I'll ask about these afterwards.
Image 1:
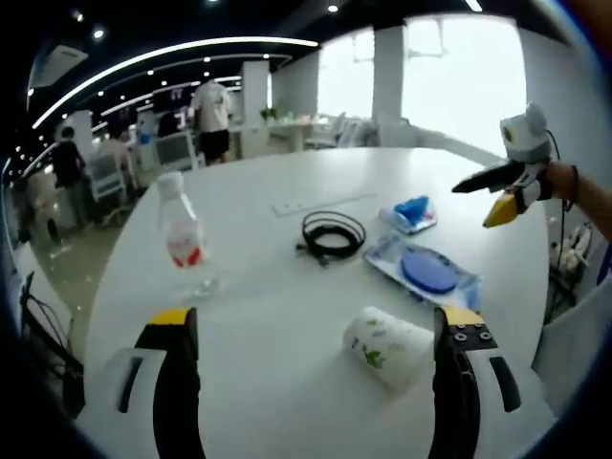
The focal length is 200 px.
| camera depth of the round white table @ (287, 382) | 6 in |
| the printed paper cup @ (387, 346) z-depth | 6 in |
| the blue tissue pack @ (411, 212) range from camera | 17 in |
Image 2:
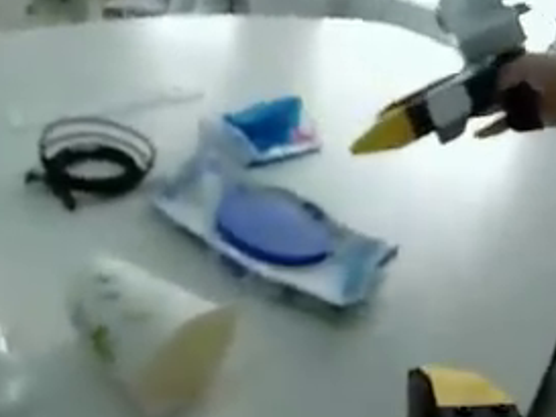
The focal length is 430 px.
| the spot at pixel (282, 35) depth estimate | 45 in |
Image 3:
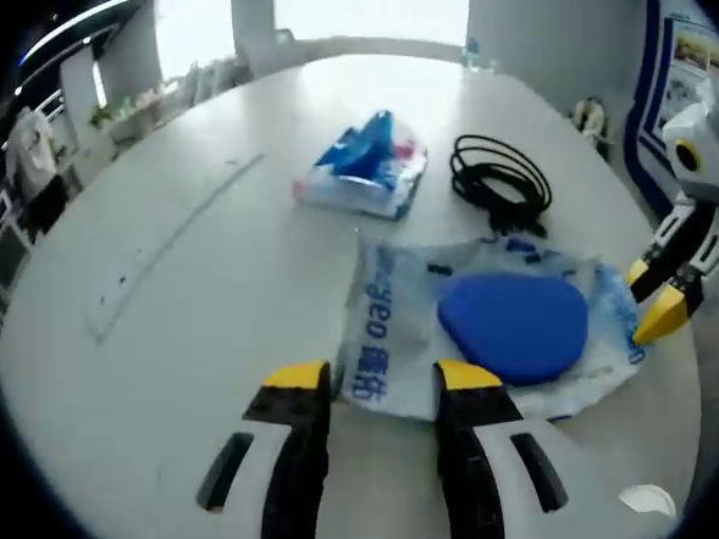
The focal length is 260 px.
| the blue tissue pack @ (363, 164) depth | 8 in |
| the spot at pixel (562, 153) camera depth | 12 in |
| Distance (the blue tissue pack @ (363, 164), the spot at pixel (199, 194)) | 7 in |
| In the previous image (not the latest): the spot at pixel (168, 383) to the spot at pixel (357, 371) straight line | 5 in |
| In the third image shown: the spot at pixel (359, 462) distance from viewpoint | 4 in |
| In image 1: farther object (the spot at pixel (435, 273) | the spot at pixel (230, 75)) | the spot at pixel (230, 75) |
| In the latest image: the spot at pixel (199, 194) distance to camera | 10 in |
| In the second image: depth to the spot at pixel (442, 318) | 13 in |
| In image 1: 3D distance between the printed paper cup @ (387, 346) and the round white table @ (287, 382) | 4 in |
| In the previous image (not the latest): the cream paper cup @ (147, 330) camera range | 8 in |
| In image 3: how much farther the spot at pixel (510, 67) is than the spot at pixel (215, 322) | 41 in |
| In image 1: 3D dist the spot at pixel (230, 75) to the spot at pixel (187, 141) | 196 in |
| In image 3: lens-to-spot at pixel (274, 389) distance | 3 in |
